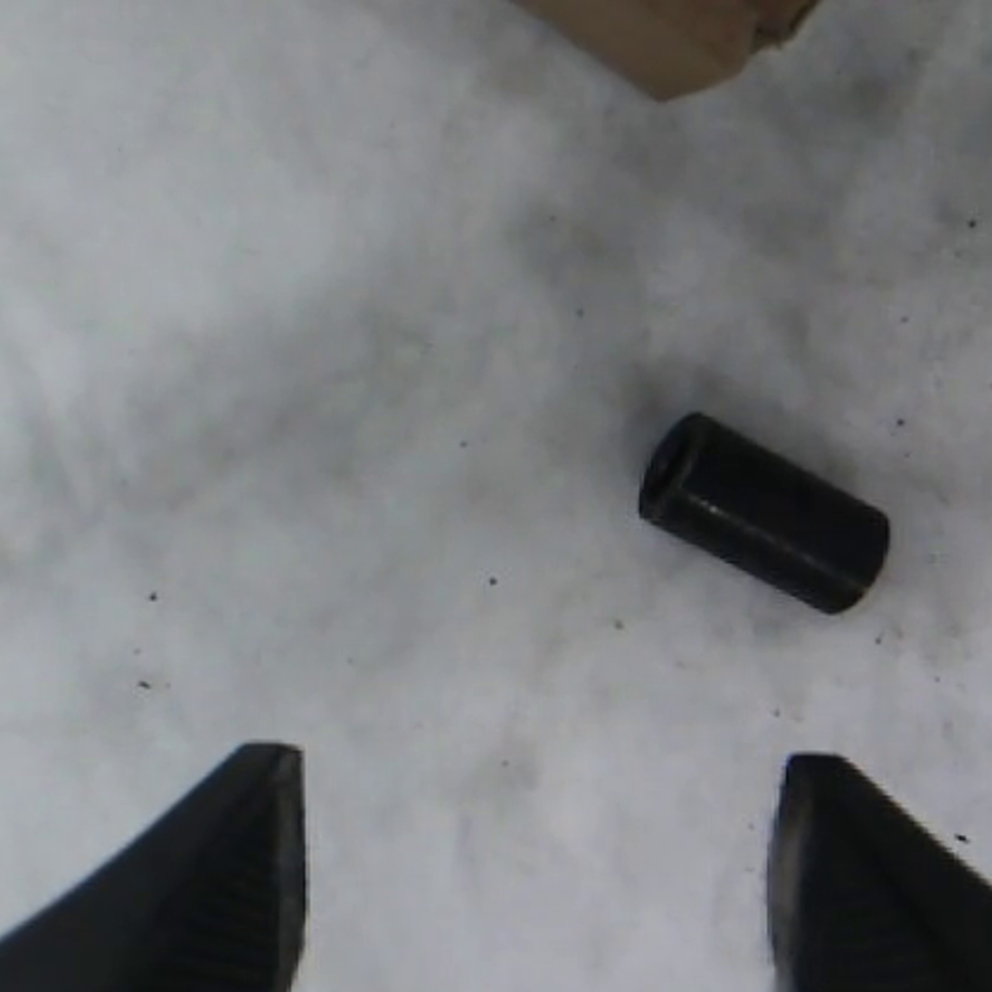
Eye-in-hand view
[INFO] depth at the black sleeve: 0.161m.
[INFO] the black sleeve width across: 0.016m.
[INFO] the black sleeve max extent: 0.036m.
